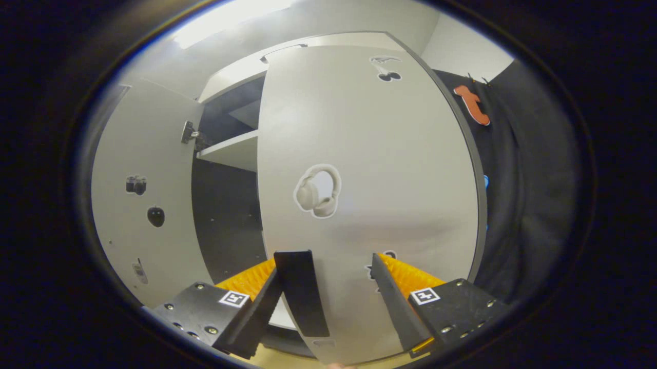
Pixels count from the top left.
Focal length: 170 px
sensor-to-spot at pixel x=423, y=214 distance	15.0 cm
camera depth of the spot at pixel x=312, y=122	17.7 cm
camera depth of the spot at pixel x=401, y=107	16.6 cm
